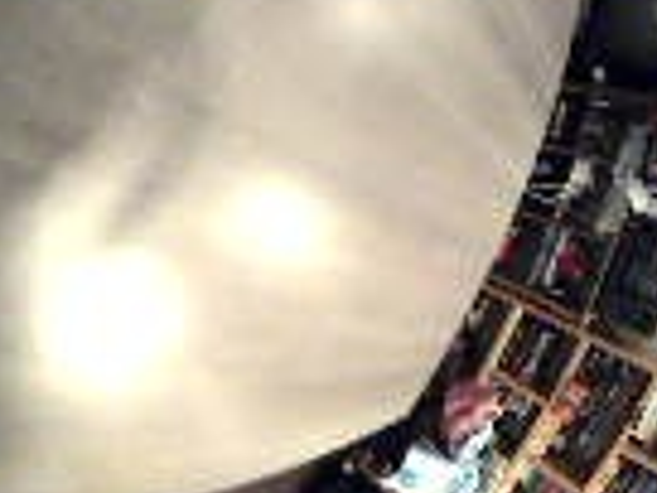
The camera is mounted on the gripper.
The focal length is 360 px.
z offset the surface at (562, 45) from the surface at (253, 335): 14.3 cm
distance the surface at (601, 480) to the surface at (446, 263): 177.1 cm
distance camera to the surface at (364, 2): 22.5 cm
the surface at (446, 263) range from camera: 41.7 cm
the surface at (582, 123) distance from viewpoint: 163.9 cm
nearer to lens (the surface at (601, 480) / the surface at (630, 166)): the surface at (601, 480)
